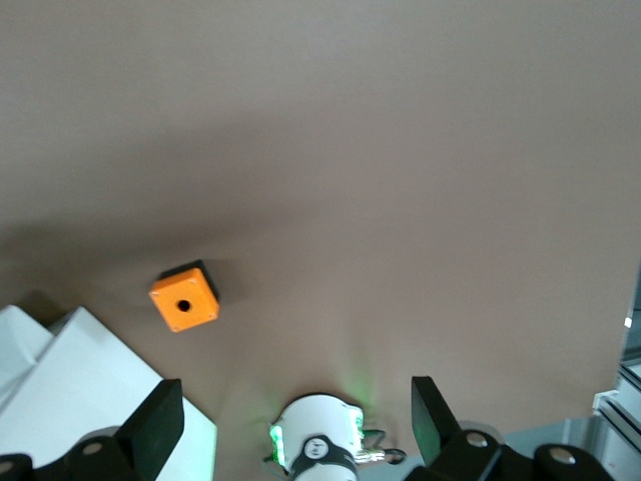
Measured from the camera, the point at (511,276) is 71.3 centimeters away.
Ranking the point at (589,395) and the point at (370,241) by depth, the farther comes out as the point at (589,395).
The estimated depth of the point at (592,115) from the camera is 60.5 centimeters.
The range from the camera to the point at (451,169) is 61.3 centimeters.
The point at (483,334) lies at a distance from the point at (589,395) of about 35.8 centimeters.
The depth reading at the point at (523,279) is 71.8 centimeters.
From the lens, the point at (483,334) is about 76.2 centimeters away.
